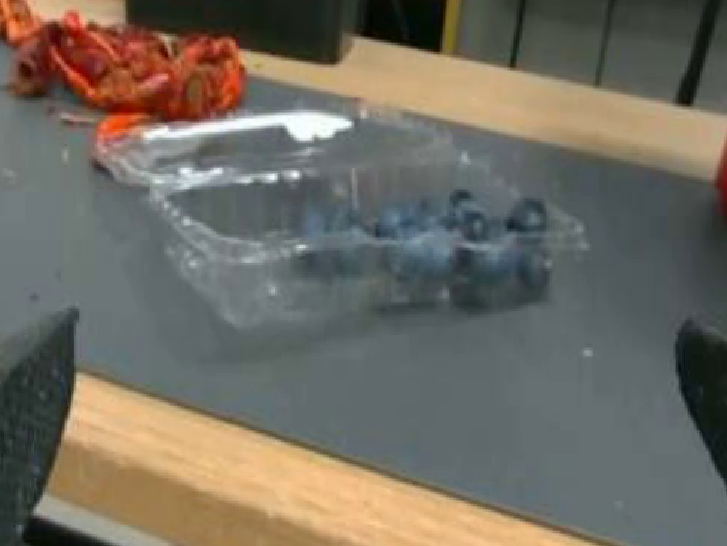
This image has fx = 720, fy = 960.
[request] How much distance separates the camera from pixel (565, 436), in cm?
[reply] ~28.5 cm.
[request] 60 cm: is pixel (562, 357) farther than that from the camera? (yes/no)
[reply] No.
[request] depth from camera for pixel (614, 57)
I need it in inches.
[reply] ~105.7 in.
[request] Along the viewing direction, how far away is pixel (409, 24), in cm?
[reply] ~255.1 cm.
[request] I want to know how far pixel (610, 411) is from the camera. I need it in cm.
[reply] ~30.5 cm.
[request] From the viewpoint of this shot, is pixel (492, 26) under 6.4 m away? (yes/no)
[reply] Yes.
